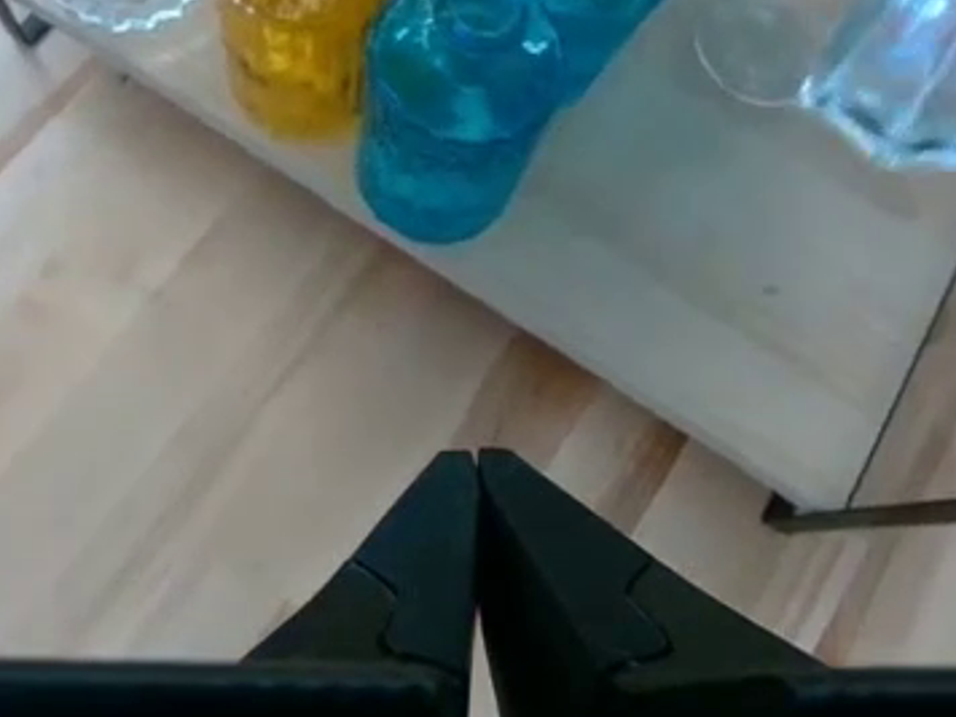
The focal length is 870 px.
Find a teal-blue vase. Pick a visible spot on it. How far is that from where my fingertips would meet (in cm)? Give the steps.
Where the fingertips would meet: pixel (483, 492), depth ≈ 11.0 cm
Teal-blue vase: pixel (465, 60), depth ≈ 25.0 cm
Forward = object depth - fingertip depth = 25.0 - 11.0 = 14.0 cm
Right of the fingertips ≈ 0.8 cm
Down from the fingertips ≈ -10.0 cm
Straight-line distance = √(forward² + right² + down²) = √(14.0² + 0.8² + (-10.0)²) = 17.2 cm
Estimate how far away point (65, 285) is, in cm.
36.8
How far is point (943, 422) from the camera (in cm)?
38.8
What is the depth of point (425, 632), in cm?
6.2
